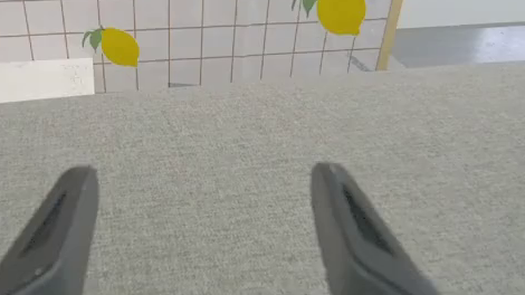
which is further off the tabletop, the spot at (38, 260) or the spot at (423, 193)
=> the spot at (38, 260)
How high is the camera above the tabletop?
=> about 13.5 cm
